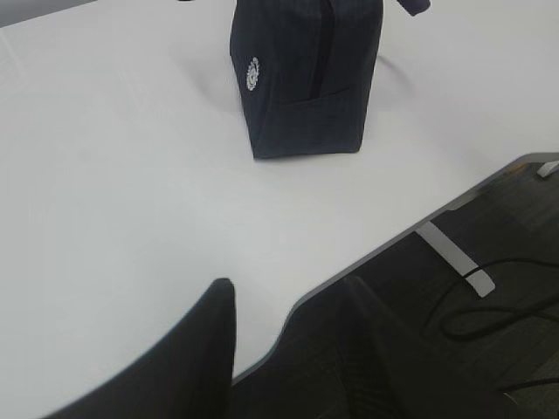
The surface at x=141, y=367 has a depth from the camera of 7.7 cm.
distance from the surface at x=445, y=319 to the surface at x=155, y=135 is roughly 90.2 cm
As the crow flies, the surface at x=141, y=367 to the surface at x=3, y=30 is 64.6 cm.
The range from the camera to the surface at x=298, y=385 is 97.2 cm.
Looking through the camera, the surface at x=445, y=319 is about 107.7 cm away.
